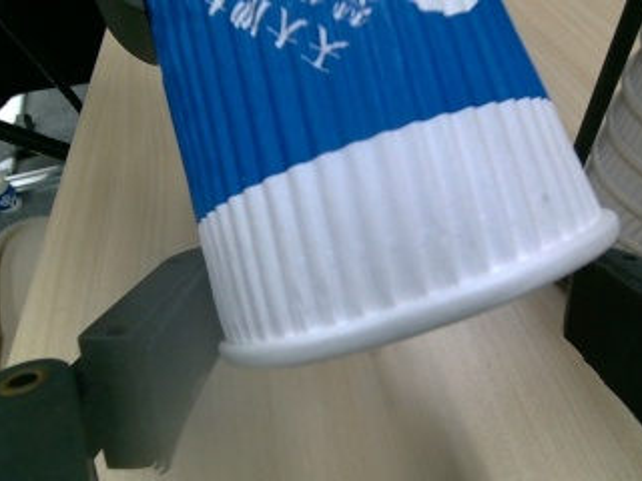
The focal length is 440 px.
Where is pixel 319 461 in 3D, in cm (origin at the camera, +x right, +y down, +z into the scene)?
(0.0, 7.5, 14.7)

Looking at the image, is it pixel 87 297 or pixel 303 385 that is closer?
pixel 303 385

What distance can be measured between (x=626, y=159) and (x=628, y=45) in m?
0.036

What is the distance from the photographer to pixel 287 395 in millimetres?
163

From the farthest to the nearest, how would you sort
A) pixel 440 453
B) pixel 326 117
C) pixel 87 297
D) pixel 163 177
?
pixel 163 177
pixel 87 297
pixel 440 453
pixel 326 117

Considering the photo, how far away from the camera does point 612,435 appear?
5.42 inches

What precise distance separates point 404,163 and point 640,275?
0.046 m

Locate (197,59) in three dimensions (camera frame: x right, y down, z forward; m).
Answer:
(-0.017, -0.026, 0.064)

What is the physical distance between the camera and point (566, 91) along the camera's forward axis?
0.256 metres

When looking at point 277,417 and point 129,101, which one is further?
point 129,101

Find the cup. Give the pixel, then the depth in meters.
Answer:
(384, 201), 0.054 meters

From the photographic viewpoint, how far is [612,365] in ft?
0.231

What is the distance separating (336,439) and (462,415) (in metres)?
0.045

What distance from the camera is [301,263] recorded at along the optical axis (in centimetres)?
5.8

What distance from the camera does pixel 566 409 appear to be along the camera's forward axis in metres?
0.145

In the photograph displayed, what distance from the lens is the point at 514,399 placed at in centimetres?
15.0

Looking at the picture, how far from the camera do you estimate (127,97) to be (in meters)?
0.320

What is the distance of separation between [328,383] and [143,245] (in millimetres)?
119
